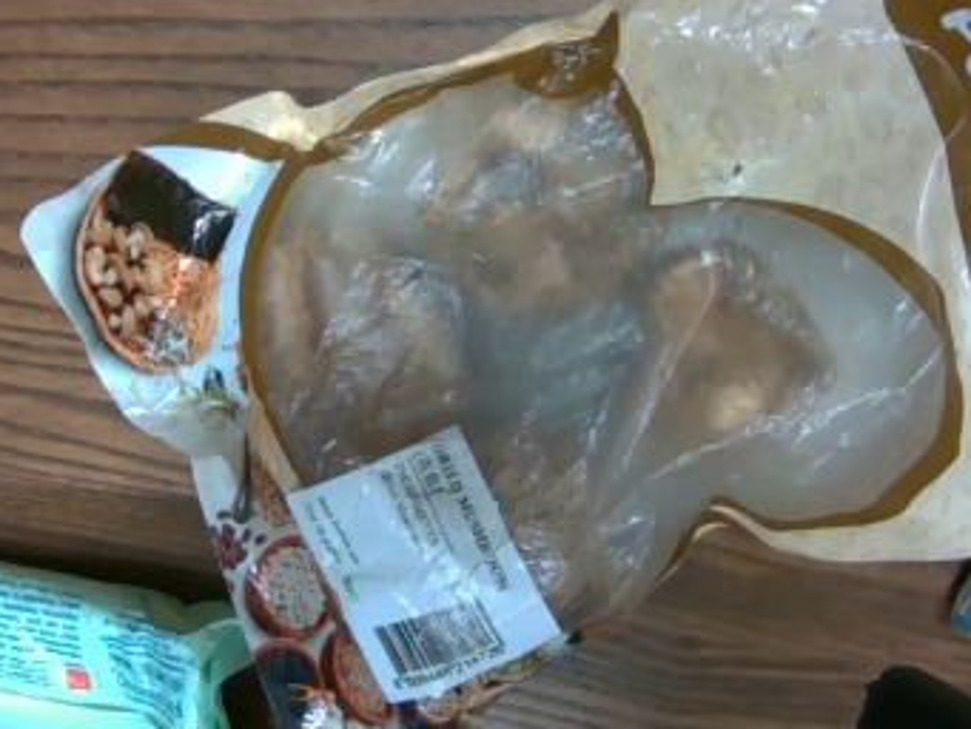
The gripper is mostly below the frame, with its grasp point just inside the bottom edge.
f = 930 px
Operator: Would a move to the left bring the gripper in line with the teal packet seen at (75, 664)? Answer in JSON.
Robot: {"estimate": true}
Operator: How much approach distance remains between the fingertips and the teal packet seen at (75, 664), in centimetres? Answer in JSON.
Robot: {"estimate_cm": 8.8}
